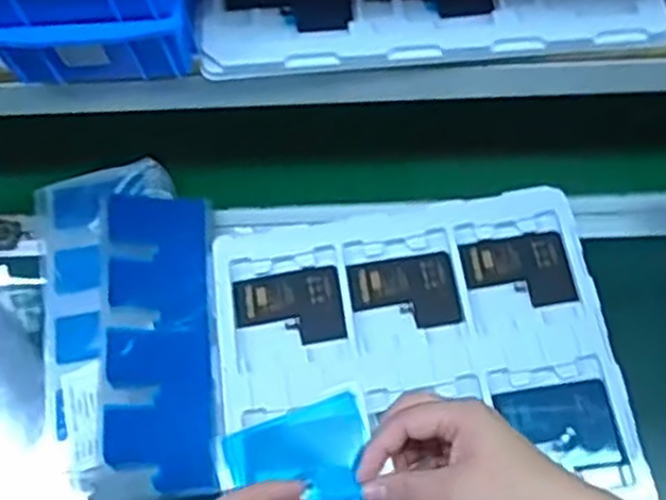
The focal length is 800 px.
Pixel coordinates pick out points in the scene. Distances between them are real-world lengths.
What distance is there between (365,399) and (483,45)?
0.975ft

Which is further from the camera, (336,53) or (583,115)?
(583,115)

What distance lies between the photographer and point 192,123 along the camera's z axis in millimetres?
730

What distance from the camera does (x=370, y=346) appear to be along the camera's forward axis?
0.677 meters

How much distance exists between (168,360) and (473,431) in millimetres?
298

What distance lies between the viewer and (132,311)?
2.218 ft

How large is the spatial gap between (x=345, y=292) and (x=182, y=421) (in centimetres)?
16.8

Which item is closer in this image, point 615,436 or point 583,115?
point 615,436

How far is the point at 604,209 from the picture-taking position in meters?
0.751

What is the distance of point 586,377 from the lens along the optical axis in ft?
2.147

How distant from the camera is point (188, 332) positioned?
27.17 inches

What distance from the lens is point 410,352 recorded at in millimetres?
673

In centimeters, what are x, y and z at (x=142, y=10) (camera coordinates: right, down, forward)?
(-11.5, -14.7, 47.7)

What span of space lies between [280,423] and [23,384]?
0.233 metres

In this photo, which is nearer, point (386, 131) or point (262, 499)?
point (262, 499)

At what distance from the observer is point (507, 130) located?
2.450 feet

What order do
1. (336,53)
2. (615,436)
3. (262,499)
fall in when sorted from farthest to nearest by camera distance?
(615,436), (336,53), (262,499)

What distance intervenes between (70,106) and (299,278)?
0.238 meters

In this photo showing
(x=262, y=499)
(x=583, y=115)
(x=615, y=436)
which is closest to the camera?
(x=262, y=499)

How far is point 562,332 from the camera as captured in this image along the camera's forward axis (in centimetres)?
66.8

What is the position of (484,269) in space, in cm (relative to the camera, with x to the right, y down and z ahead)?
(13.2, 1.5, 69.2)

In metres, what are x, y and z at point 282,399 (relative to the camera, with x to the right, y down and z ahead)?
(-0.040, 0.117, 0.663)

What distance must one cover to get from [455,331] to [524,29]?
263 mm
